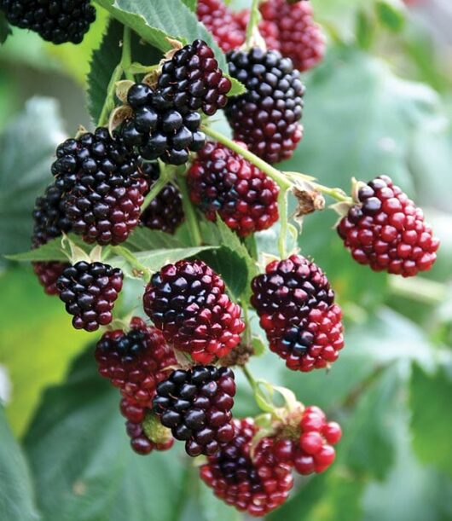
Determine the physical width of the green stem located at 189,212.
That'd be about 0.2 cm.
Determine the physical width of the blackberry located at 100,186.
That'd be about 1.9 cm.
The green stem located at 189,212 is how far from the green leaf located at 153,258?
My estimate is 2.7 cm.
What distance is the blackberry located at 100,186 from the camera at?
It's about 31.8 cm away.
